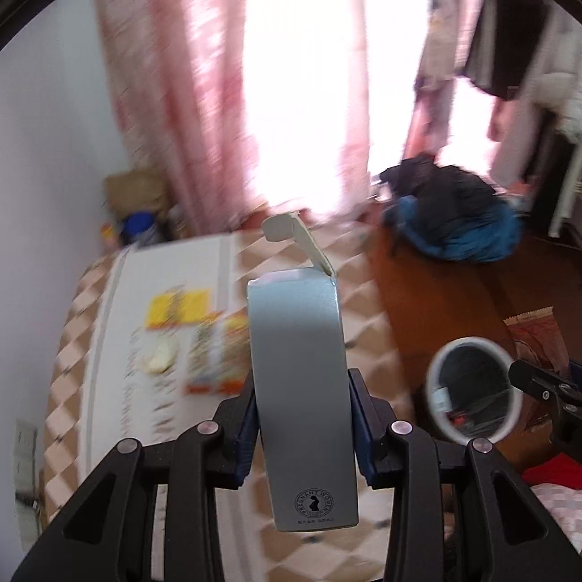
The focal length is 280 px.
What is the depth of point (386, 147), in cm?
95.8
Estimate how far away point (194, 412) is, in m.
0.30
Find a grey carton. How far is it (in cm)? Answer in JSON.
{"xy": [301, 385], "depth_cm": 9.2}
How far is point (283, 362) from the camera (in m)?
0.09
